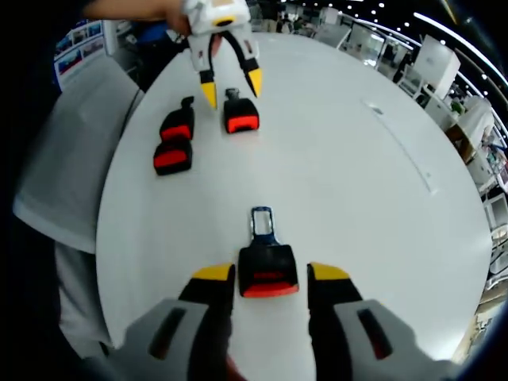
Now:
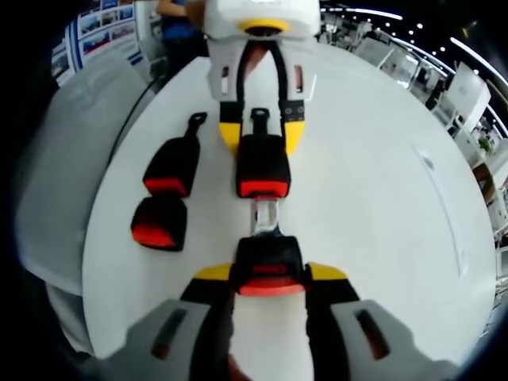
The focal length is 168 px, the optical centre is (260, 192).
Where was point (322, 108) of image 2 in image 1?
[279, 83]
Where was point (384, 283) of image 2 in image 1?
[345, 179]
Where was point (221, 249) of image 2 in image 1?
[218, 163]
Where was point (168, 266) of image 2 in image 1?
[180, 182]
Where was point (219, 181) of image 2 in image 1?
[211, 129]
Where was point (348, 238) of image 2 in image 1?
[304, 150]
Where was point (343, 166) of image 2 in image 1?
[296, 113]
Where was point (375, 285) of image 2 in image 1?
[336, 179]
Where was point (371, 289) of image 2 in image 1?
[334, 181]
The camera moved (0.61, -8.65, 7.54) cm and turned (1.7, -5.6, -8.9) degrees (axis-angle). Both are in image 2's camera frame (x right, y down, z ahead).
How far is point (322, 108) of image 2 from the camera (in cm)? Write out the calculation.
Same point in image 1: (279, 83)
Lens distortion: too large to triangulate
Depth by eye ≈ 26.4 cm
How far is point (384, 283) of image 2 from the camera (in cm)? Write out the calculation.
Same point in image 1: (345, 179)
Lens distortion: too large to triangulate
Depth by eye ≈ 11.8 cm
